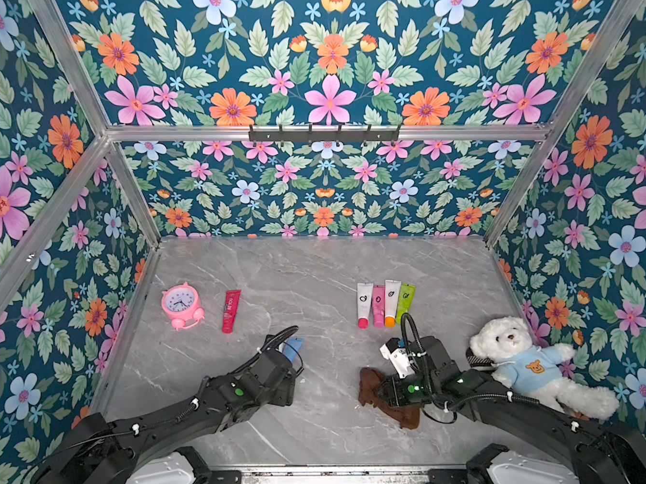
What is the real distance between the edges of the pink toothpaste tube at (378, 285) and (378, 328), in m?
0.143
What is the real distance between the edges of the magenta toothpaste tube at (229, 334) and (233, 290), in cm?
14.0
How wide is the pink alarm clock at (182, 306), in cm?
10.7
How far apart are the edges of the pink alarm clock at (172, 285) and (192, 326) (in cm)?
13.7
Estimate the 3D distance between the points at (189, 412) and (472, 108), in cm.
95.4
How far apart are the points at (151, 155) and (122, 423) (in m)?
0.791
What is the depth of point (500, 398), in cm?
56.0
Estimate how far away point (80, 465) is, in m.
0.455
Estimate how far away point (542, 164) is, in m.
0.999
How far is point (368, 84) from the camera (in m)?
0.860
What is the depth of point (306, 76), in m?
0.844
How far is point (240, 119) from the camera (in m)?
0.931
